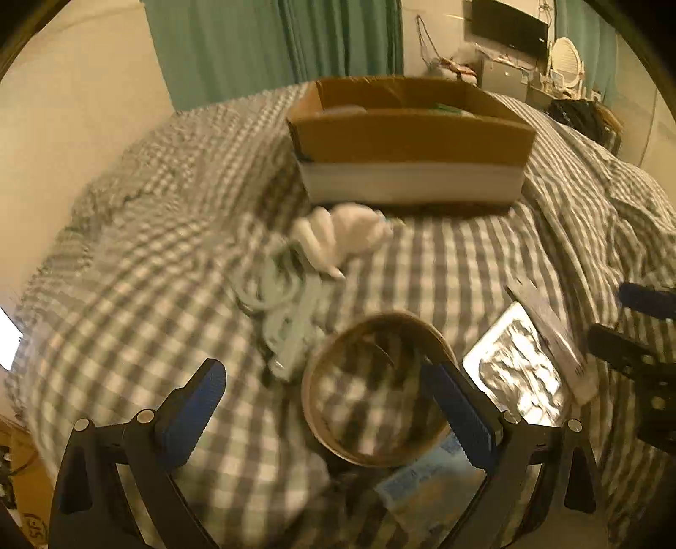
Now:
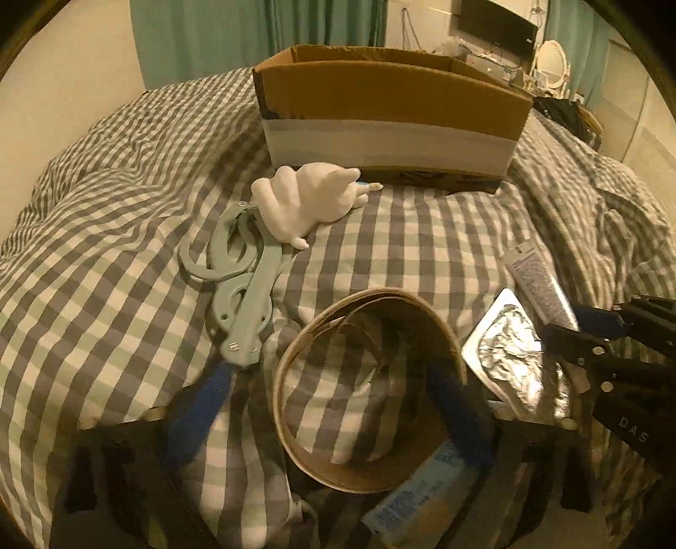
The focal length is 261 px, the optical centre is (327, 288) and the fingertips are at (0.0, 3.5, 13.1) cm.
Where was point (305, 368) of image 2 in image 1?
[341, 376]
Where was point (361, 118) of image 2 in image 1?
[385, 160]
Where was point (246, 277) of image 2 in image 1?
[291, 307]
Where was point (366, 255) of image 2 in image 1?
[390, 284]
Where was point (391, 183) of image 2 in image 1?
[413, 214]
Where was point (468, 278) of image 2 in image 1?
[475, 301]
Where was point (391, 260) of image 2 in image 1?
[411, 287]
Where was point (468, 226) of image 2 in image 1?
[479, 254]
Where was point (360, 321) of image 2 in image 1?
[383, 339]
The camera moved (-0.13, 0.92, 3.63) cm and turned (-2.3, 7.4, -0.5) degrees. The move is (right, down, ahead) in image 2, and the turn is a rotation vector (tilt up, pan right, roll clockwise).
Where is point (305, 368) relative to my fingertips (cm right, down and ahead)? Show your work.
Match in image 1: (341, 376)
Lens distortion: small
With the camera's turn undone = (341, 376) rotated by (2.3, -7.4, 0.5) degrees = (307, 365)
Shift in y = 365 - 368 = -3 px, too small to triangulate
Depth by eye ≈ 13.1 cm
Right of the camera = (x - centre x) · depth / focal length = (305 - 327) · 13.1 / 261 = -1.1 cm
Down from the camera = (y - centre y) · depth / focal length = (368 - 288) · 13.1 / 261 = 4.0 cm
From the fingertips = (right, down, depth) - fingertips = (-1.1, 4.0, 13.1) - (0.0, 3.5, 13.1) = (-1.1, 0.5, 0.0) cm
Would closing now pinch that exact spot? yes
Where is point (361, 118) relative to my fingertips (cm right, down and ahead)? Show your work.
Match in image 1: (385, 160)
Lens distortion: too large to triangulate
Depth by eye ≈ 15.3 cm
Right of the camera ≈ 2.3 cm
Down from the camera ≈ -11.9 cm
From the fingertips = (right, down, depth) - fingertips = (2.3, -11.9, 15.3) - (0.0, 3.5, 13.1) = (2.3, -15.4, 2.2) cm
Would closing now pinch that exact spot? no
